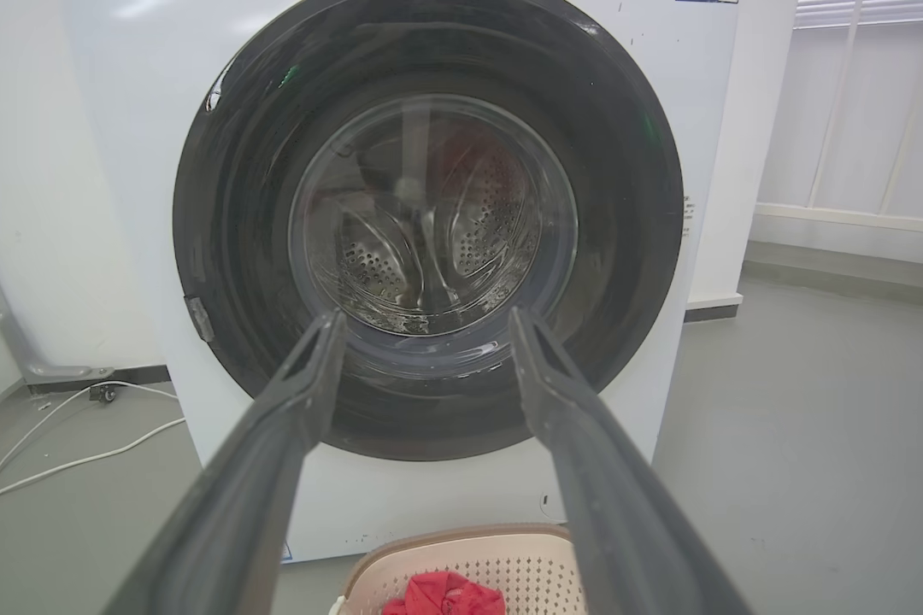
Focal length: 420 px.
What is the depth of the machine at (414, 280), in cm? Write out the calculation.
Real span ≈ 59.2 cm
Edges: (141, 280), (689, 280)
Apparent span = 689 - 141 = 548 px
Depth = focal length · real span / apparent span = 420 · 59.2 / 548 = 45.4 cm
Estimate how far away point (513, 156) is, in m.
0.436
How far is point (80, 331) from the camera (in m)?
1.026
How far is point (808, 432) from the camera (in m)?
0.808
